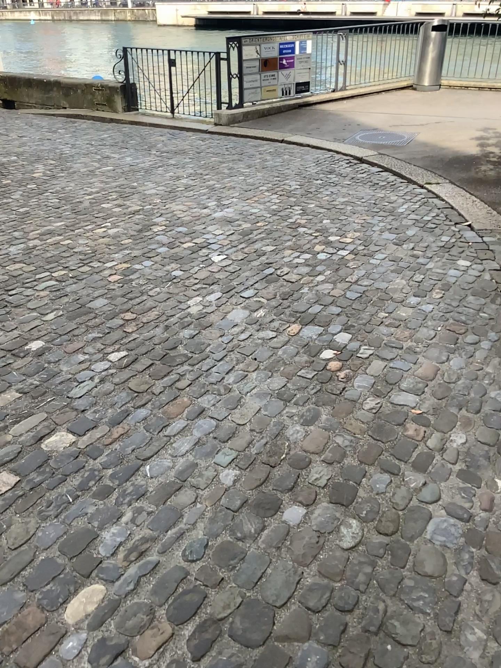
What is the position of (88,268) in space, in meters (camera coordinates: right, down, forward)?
(-1.08, -0.39, 3.72)

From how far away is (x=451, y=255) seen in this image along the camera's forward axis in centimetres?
394

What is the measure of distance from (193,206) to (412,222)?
1.89 m

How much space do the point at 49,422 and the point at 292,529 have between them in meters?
1.10

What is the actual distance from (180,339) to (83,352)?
49 cm

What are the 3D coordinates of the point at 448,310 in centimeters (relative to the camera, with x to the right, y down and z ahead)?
(114, -9, 317)

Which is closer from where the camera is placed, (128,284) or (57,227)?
(128,284)

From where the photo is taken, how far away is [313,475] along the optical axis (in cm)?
202

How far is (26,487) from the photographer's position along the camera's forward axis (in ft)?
6.39

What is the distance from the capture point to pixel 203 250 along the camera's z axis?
3977 millimetres

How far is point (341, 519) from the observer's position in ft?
6.03

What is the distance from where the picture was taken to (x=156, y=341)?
2.86 m

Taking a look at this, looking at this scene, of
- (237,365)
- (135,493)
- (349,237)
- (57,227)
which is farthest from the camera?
(57,227)

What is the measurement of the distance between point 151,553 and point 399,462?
3.14ft

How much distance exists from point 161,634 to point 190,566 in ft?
0.72

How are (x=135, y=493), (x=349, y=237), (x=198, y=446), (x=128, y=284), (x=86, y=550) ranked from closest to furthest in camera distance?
(x=86, y=550), (x=135, y=493), (x=198, y=446), (x=128, y=284), (x=349, y=237)

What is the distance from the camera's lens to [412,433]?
87.4 inches

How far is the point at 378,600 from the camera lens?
5.19ft

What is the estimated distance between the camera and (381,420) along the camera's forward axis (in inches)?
90.6

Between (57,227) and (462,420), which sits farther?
(57,227)

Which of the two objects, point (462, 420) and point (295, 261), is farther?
point (295, 261)

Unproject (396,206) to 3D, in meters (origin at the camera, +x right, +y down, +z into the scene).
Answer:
(1.32, -1.08, 4.97)

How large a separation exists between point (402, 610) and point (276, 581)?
0.36 m
